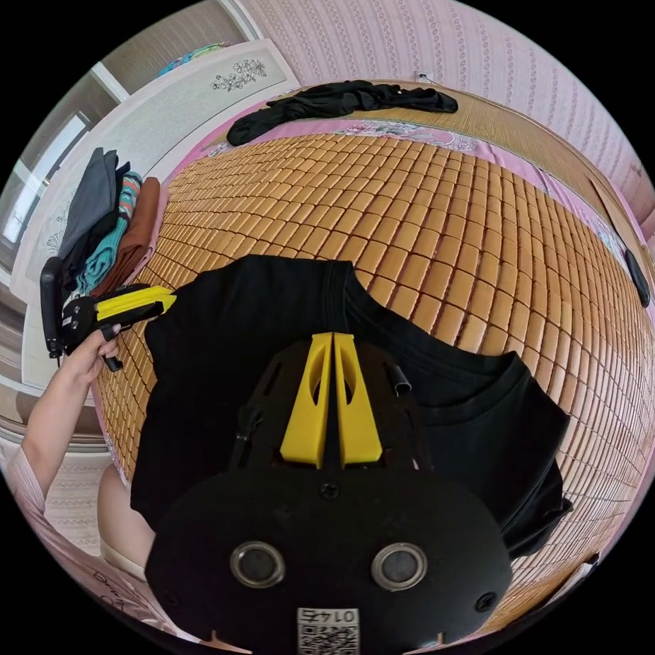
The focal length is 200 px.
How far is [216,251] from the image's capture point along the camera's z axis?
0.262 meters

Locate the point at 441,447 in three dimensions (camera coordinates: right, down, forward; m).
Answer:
(0.091, 0.095, 0.124)

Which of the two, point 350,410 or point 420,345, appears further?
point 420,345

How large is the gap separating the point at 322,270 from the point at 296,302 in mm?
41

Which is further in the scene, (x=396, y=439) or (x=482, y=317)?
(x=482, y=317)

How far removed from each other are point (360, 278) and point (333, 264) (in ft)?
0.099

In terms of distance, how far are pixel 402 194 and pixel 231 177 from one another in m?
0.379

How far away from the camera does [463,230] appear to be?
178 mm

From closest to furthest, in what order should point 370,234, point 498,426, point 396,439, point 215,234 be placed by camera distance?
point 396,439, point 498,426, point 370,234, point 215,234

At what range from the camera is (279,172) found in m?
0.294

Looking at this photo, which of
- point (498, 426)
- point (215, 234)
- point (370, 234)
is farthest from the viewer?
point (215, 234)

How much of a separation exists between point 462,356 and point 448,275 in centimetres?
8.1

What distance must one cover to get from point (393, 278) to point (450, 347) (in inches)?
3.27

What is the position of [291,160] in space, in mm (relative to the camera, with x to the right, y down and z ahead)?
(-72, -324, 301)

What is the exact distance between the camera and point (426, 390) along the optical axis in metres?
0.142

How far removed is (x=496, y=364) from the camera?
131mm

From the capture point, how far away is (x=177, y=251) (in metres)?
0.302

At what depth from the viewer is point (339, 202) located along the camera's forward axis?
23.0 centimetres

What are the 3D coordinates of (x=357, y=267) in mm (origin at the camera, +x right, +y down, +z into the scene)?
(30, -61, 195)

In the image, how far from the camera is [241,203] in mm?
290

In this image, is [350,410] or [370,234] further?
[370,234]

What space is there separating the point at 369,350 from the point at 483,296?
145mm

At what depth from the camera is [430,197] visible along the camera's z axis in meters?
0.202
